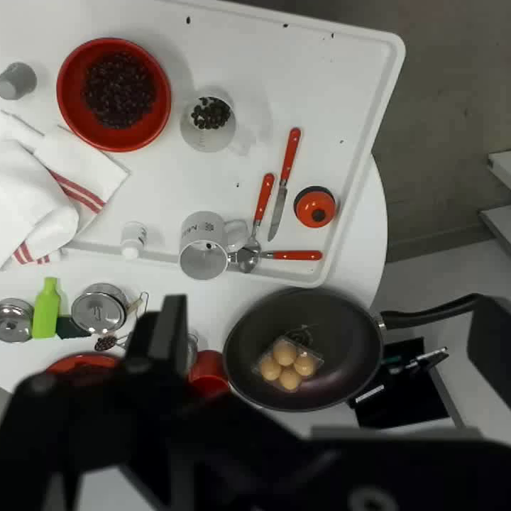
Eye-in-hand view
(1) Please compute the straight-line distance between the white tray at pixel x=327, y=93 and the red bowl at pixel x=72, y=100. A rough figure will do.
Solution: 38 centimetres
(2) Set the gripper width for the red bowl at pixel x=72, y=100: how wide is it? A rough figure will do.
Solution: 16 centimetres
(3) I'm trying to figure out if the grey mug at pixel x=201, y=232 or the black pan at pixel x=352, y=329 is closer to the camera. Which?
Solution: the grey mug
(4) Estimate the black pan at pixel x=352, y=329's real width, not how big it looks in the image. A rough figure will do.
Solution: 31 centimetres
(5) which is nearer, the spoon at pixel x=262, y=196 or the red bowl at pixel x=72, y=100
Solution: the red bowl
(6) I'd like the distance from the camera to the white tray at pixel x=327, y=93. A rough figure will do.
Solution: 80 centimetres
